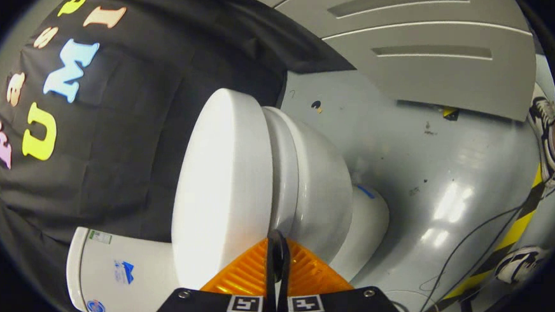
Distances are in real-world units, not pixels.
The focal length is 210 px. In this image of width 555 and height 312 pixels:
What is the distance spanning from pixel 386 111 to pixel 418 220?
339mm

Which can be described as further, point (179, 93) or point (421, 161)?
point (179, 93)

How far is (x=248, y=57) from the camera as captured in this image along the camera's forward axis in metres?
0.946

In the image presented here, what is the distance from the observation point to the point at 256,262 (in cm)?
10.9

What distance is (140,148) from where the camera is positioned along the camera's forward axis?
81.0 centimetres

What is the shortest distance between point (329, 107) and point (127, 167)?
0.927 meters

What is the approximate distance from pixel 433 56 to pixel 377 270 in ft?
1.746

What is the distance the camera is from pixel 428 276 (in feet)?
0.945

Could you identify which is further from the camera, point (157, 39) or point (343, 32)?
point (157, 39)

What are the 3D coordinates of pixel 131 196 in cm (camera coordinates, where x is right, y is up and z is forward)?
(-71.5, -22.5, 82.0)

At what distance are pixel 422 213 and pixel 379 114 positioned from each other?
13.02 inches

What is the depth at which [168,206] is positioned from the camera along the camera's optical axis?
36.36 inches

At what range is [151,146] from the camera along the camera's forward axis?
833mm

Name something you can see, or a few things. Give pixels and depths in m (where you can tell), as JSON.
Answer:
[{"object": "white tank", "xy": [117, 277]}, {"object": "shiny grey floor", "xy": [442, 172], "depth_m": 0.354}, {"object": "thin cable", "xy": [454, 251]}, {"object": "white toilet", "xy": [314, 185]}, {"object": "grey panel", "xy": [397, 13]}]

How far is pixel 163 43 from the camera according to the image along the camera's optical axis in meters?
0.742

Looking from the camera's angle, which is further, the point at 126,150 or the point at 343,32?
the point at 126,150

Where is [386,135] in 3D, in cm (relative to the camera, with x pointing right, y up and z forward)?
(28.8, 6.2, 50.0)

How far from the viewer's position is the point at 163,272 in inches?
12.34
